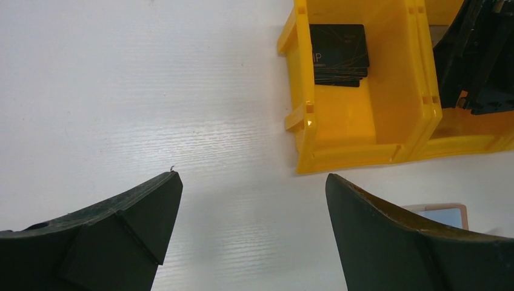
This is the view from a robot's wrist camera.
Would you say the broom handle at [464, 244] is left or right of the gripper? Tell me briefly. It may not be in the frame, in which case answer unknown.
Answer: unknown
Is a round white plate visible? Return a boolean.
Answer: false
